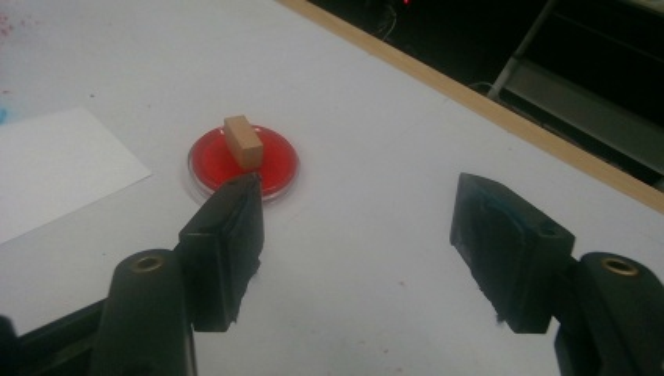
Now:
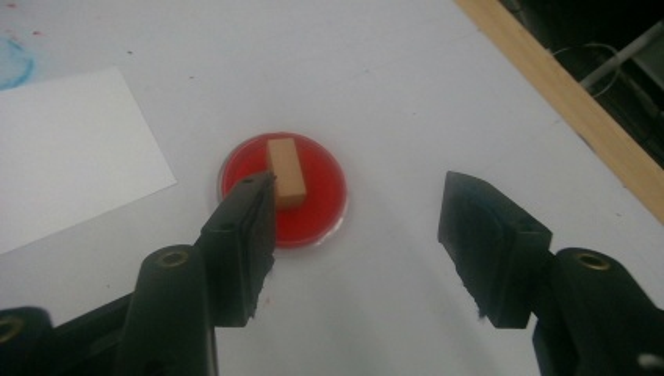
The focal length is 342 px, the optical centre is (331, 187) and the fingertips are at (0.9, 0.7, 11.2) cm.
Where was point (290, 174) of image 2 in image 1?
[248, 135]
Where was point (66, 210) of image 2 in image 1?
[52, 206]
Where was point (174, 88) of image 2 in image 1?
[135, 114]
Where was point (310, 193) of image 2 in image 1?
[267, 155]
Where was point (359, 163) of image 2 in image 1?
[303, 143]
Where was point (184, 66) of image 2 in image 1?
[140, 99]
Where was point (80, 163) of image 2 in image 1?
[60, 172]
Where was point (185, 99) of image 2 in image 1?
[146, 120]
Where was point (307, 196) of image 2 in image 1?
[264, 155]
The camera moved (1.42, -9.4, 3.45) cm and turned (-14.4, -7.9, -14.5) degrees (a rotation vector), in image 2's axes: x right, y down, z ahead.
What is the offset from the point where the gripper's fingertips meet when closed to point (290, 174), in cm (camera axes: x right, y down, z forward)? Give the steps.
Same point in image 1: (248, 135)
Lens distortion: small
With the camera's turn undone = (248, 135) rotated by (14.4, 7.9, 14.5) degrees = (319, 30)
Disparity in y = 30 - 174 = -144 px
Pixels from centre = 30 - 187 = -157 px
Depth = (focal length * move down - pixels from centre * move ahead) / disparity = (342 * (-9.4) - (-157) * 3.45) / (-144) = (-3214.8 - (-541.65)) / (-144) = -2673.15 / (-144) = 18.6 cm
Right of the camera = (x - centre x) * depth / focal length = (290 - 331) * 18.6 / 342 = -2.2 cm
Down from the camera = (y - centre y) * depth / focal length = (174 - 187) * 18.6 / 342 = -0.7 cm
From the fingertips = (right, down, depth) - fingertips = (-2.2, -0.7, 18.6) - (0.9, 0.7, 11.2) = (-3.1, -1.4, 7.4) cm
If I closed now, would that point be between the fingertips? no
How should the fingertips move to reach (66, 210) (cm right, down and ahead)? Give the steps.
Same point in image 1: (52, 206)
Lens distortion: small
With the camera's turn undone = (52, 206) rotated by (14.4, 7.9, 14.5) degrees = (128, 61)
Disparity in y = 61 - 210 = -149 px
Pixels from centre = 61 - 187 = -126 px
Depth = (focal length * move down - pixels from centre * move ahead) / disparity = (342 * (-9.4) - (-126) * 3.45) / (-149) = (-3214.8 - (-434.7)) / (-149) = -2780.1 / (-149) = 18.7 cm
Right of the camera ≈ -14.7 cm
Down from the camera ≈ 1.3 cm
From the fingertips = (right, down, depth) - fingertips = (-14.7, 1.3, 18.7) - (0.9, 0.7, 11.2) = (-15.6, 0.6, 7.5) cm
If I closed now, would that point be between the fingertips? no
